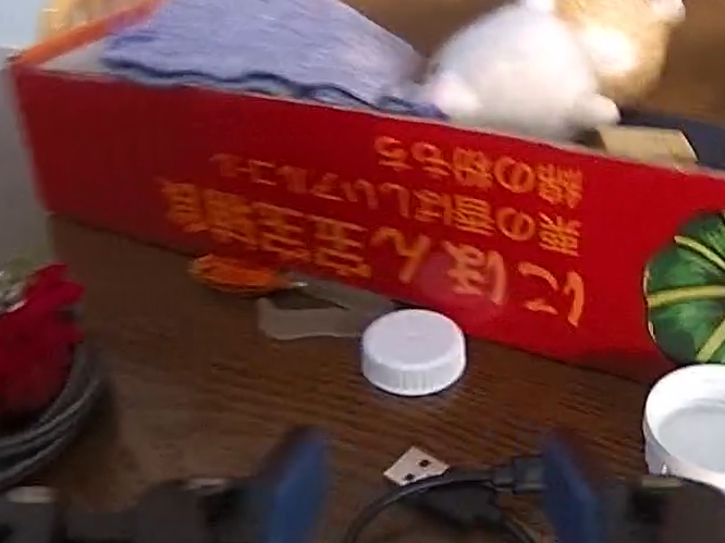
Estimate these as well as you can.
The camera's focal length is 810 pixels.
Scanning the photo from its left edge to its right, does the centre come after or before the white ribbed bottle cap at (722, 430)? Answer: before
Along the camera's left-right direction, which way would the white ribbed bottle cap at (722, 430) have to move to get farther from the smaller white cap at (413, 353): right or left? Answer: right
